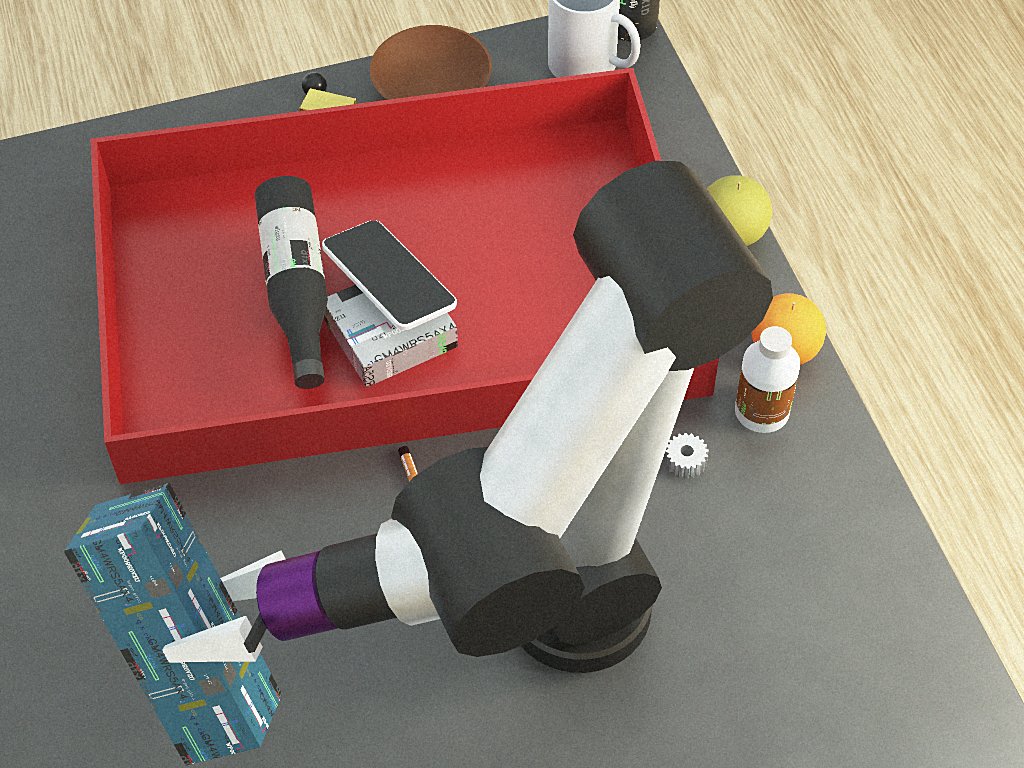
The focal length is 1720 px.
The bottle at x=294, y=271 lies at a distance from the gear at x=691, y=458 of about 0.44 m.
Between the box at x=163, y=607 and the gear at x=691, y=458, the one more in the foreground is the box.
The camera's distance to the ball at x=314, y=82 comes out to 1.98 m.
